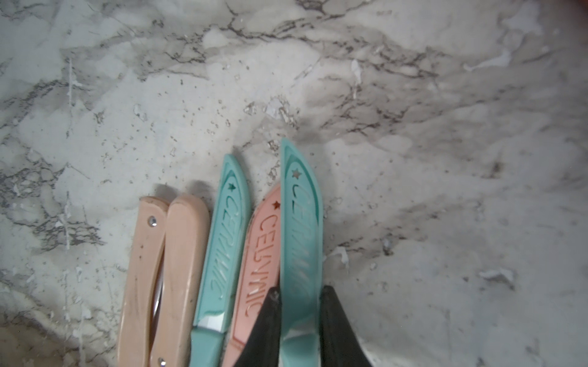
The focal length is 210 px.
In the wrist camera view, aligning the jaws with the teal fruit knife at (300, 238) takes a move of 0.002 m to the right and 0.028 m up.
